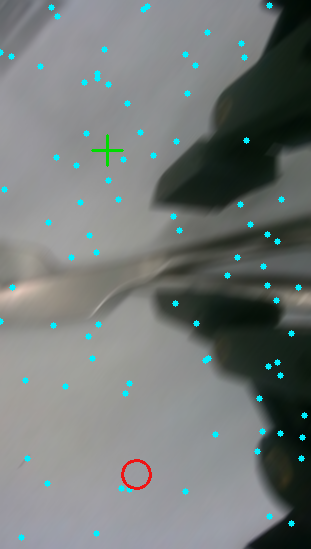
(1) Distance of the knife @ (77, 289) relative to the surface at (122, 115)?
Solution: Approximately 8.0 cm.
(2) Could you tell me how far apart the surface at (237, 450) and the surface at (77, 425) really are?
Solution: Approximately 7.7 cm.
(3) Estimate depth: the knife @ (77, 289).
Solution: Approximately 13.0 cm.
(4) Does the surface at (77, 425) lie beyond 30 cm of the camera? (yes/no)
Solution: No.
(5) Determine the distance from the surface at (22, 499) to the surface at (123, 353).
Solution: Approximately 9.4 cm.
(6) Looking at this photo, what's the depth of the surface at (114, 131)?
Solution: Approximately 12.6 cm.
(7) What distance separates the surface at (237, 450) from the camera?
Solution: Approximately 13.1 cm.
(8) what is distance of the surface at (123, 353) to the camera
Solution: Approximately 13.3 cm.
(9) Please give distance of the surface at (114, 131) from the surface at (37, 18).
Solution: Approximately 6.1 cm.
